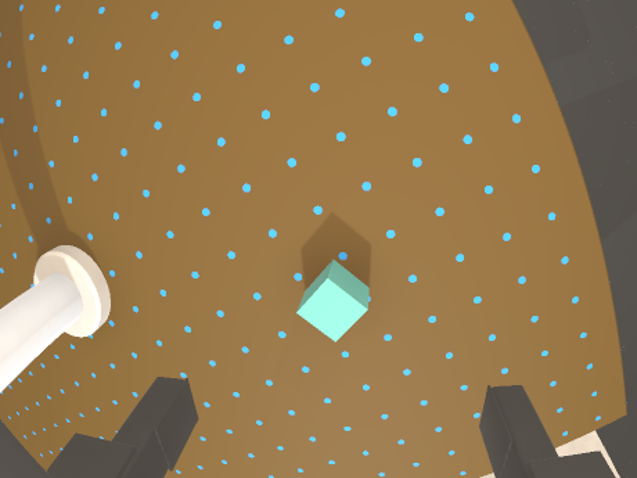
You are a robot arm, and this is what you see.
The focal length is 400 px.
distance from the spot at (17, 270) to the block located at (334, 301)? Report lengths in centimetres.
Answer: ~35.4 centimetres
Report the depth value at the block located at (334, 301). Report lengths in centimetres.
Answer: ~27.4 centimetres
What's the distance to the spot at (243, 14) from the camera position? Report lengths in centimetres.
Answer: ~25.6 centimetres
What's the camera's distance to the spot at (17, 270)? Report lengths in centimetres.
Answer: ~35.9 centimetres
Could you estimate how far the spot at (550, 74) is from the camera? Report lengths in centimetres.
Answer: ~81.5 centimetres
